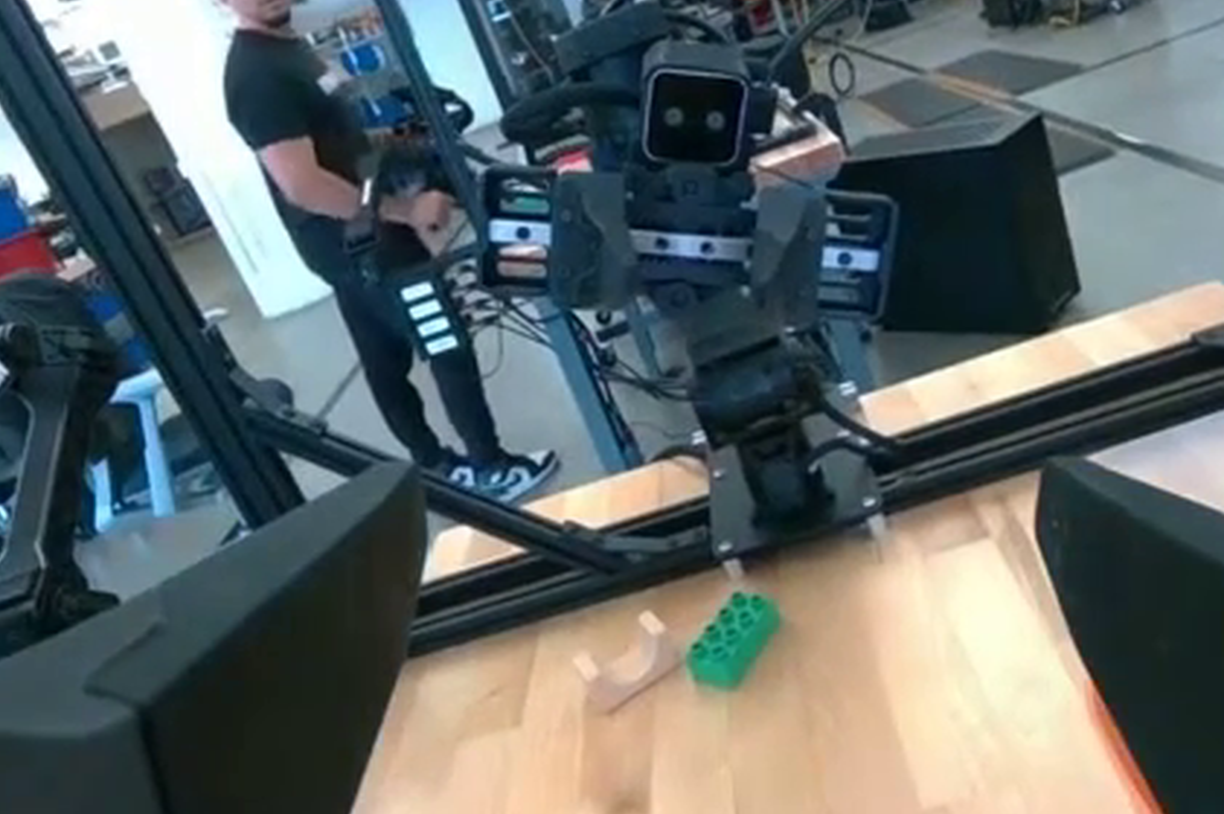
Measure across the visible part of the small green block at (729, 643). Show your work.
Real span ~ 6.4 cm
Edges: (704, 681), (761, 597)
Span in pixels = sqrt((761 - 704)**2 + (681 - 597)**2) = 102 px
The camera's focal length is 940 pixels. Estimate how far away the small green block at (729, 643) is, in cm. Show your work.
Depth = focal length * real span / span in pixels = 940 * 6.4 / 102 = 59.0 cm
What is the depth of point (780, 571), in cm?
65.4
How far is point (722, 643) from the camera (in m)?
0.583
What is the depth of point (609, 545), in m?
0.697
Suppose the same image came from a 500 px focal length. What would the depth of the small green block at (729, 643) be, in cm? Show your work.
Depth = focal length * real span / span in pixels = 500 * 6.4 / 102 = 31.4 cm
